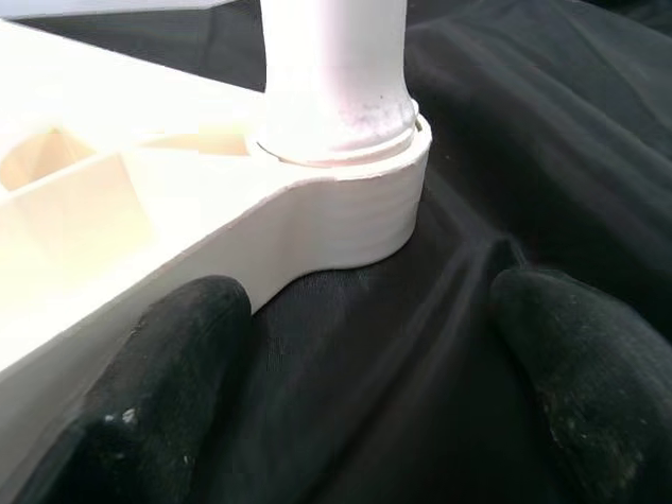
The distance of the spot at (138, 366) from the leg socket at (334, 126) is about 0.06 m.
